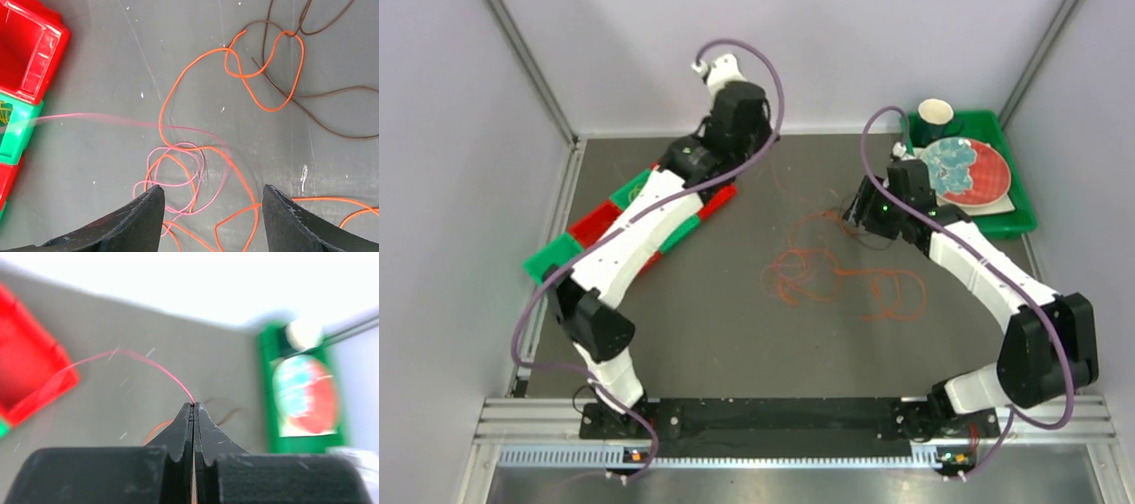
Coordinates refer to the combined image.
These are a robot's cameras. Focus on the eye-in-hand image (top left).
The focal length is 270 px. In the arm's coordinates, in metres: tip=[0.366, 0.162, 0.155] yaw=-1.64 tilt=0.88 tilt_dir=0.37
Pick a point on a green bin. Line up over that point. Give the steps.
Green bin: pixel (17, 137)
Spot straight below the gripper: (278, 162)
Offset right in the image ≈ -0.391 m
Offset up in the image ≈ 0.016 m
Image right, in the arm's axes = (cos(yaw), sin(yaw)) = (cos(-1.64), sin(-1.64)) = (-0.069, -0.998)
Image up, in the arm's axes = (-sin(yaw), cos(yaw)) = (0.998, -0.069)
Move = offset right * image right + offset up * image up = -0.391 * (-0.069, -0.998) + 0.016 * (0.998, -0.069) = (0.043, 0.389) m
New position = tip + move = (0.366, 0.162) + (0.043, 0.389) = (0.409, 0.551) m
Length of the move = sqrt(0.043^2 + 0.389^2) = 0.391 m
Lined up before moving (within 0.02 m)? 0.391 >= 0.02, so no
